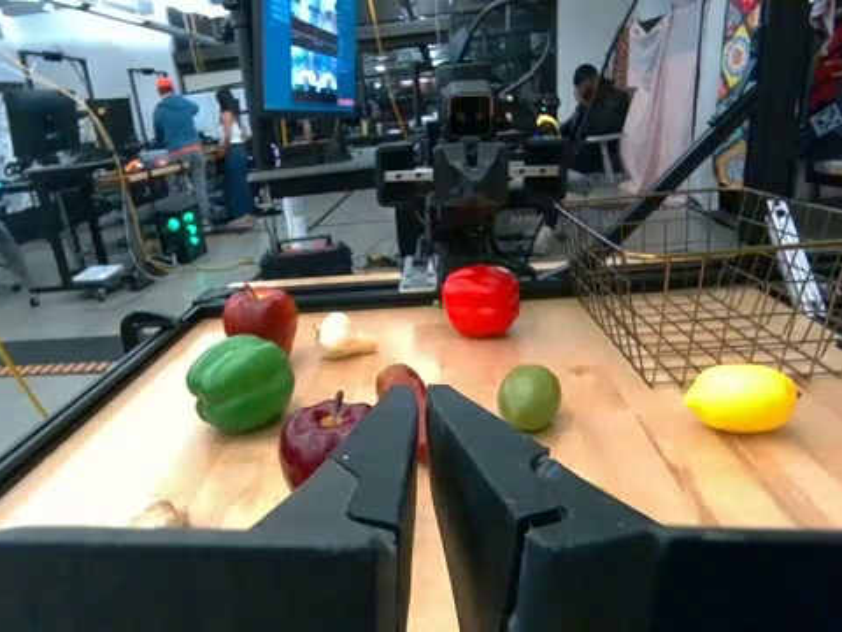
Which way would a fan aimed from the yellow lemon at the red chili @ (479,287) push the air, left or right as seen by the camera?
left
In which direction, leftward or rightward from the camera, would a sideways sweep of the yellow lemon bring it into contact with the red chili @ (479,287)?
leftward
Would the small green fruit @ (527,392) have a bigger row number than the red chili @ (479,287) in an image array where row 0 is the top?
yes
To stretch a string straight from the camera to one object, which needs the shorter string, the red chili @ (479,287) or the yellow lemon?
the yellow lemon
